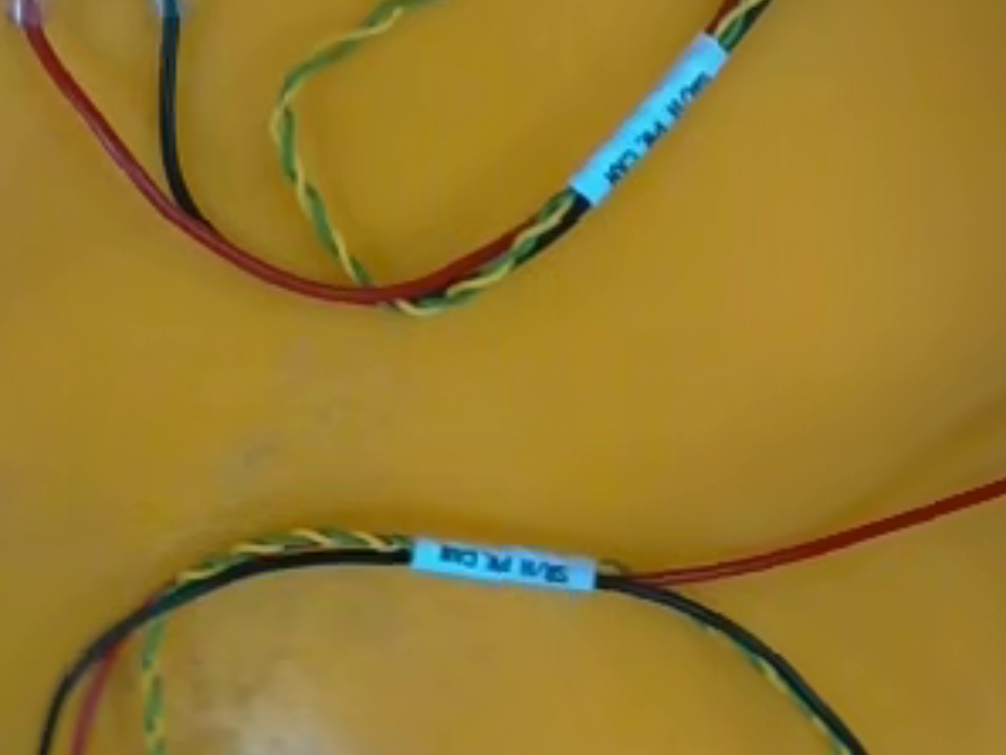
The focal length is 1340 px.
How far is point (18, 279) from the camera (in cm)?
17.2
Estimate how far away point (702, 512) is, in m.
0.181
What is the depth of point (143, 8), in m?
0.159
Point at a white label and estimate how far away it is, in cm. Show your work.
Position in the image: (702, 62)
Edges: (581, 198), (718, 44)
Span in the image = sqrt((718 - 581)**2 + (198 - 44)**2) = 206 px
Real span ~ 2.4 cm
Depth = focal length * real span / span in the image = 1340 * 2.4 / 206 = 15.6 cm
